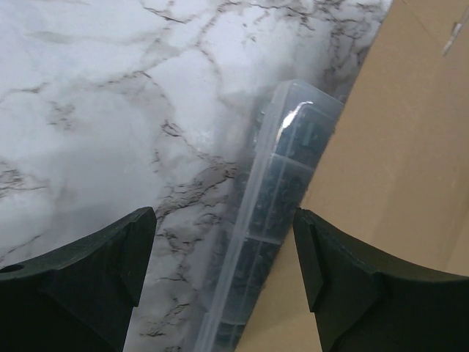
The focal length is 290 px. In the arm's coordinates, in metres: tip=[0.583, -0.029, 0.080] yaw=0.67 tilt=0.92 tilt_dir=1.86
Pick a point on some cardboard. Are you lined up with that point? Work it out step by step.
Cardboard: pixel (390, 183)
Where the gripper would land if lowered vertically: (193, 204)
Error right in the picture ≈ 0.124 m
Error up in the picture ≈ 0.014 m
Picture right, in the arm's axes = (cos(yaw), sin(yaw)) = (cos(0.67), sin(0.67)) = (0.784, 0.621)
Picture up, in the arm's axes = (-sin(yaw), cos(yaw)) = (-0.621, 0.784)
Move = error right × picture right + error up × picture up = 0.124 × (0.784, 0.621) + 0.014 × (-0.621, 0.784) = (0.089, 0.088) m
Goal = tip + move = (0.583, -0.029) + (0.089, 0.088) = (0.672, 0.059) m
Length of the move = √(0.089² + 0.088²) = 0.125 m
Lined up (within 0.02 m)? 0.125 ≥ 0.02, so no
